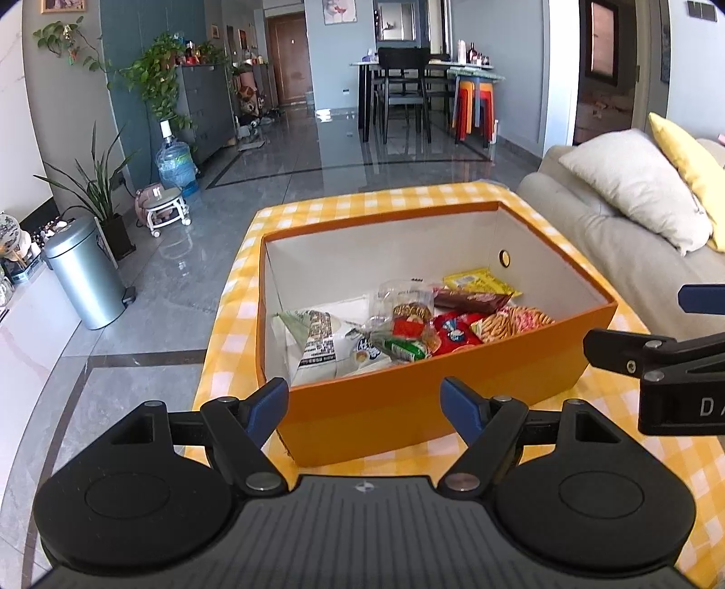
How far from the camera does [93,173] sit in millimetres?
1245

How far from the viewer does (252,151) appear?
2.914 meters

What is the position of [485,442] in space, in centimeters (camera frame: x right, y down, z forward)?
(3.0, 3.4, 7.3)

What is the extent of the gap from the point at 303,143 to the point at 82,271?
2476 mm

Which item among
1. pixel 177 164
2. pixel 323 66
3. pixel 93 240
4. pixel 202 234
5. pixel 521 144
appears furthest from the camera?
pixel 323 66

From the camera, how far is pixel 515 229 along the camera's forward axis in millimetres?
370

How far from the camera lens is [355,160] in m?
2.338

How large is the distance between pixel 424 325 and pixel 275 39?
20.004ft

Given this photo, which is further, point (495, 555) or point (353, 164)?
point (353, 164)

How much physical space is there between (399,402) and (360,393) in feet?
0.110

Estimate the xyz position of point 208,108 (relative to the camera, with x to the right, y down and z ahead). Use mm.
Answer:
(-1387, -1727, 2417)

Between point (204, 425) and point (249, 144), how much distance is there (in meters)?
3.684

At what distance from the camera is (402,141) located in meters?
2.731

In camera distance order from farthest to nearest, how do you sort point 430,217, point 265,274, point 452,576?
point 430,217 → point 265,274 → point 452,576

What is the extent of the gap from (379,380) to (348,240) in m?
0.211

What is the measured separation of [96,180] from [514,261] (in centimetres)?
187.9

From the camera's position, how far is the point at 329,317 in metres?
0.306

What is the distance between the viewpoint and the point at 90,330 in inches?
40.66

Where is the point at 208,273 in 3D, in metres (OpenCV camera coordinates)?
(-0.631, -0.120, 1.265)

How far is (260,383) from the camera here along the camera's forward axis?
0.198m

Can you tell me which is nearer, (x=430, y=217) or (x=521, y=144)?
(x=430, y=217)

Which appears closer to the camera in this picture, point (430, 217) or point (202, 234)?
point (430, 217)

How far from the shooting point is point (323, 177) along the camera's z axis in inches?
81.18
